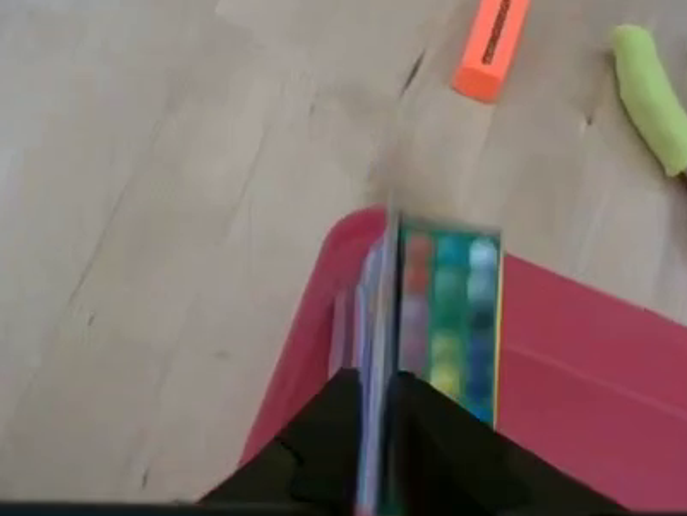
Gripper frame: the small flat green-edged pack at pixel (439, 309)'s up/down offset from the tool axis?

0.8 centimetres up.

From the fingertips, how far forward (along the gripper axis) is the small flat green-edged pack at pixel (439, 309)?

2.5 centimetres.

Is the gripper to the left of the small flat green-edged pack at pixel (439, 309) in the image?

Yes.

